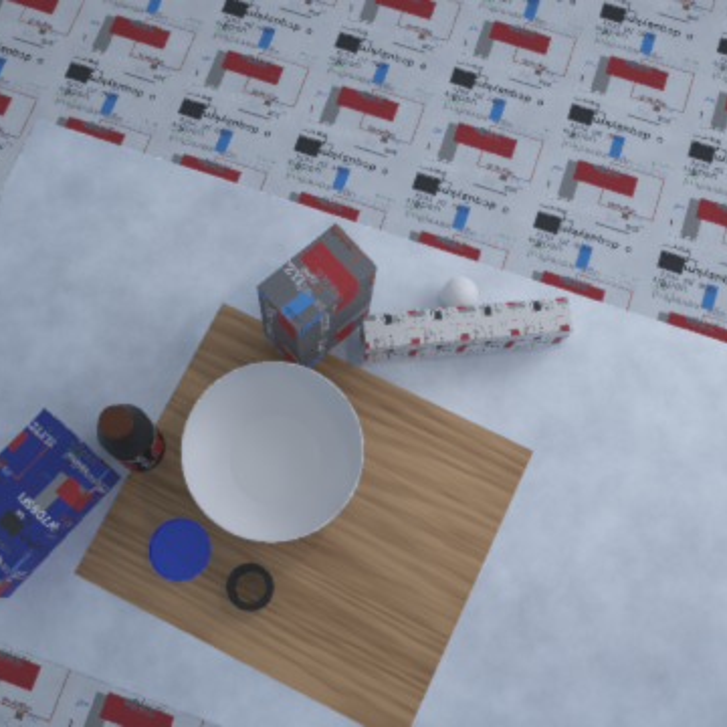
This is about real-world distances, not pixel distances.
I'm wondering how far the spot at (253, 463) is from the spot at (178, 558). 12.4 cm
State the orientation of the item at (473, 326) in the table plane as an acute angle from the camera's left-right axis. 6 deg
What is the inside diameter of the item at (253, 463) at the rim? 17.8 cm
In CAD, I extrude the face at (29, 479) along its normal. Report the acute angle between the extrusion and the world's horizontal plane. 90 deg
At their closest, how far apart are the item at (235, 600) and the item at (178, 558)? 2.7 cm
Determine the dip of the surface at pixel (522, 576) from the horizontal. 0 deg
